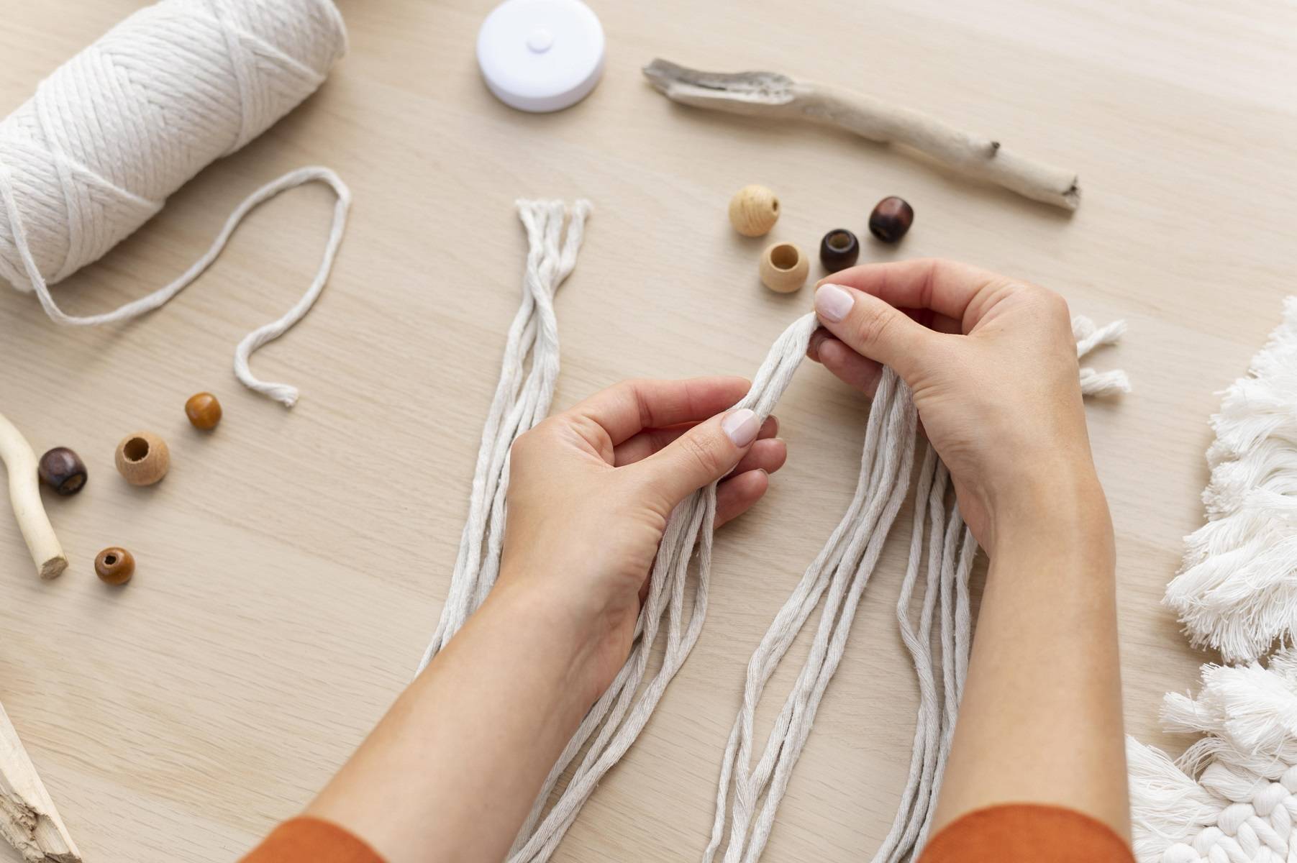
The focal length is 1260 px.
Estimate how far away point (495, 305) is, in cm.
52.7
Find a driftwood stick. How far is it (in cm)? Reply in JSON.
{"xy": [865, 126], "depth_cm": 53.8}
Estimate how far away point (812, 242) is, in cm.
53.2
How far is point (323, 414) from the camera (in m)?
0.513
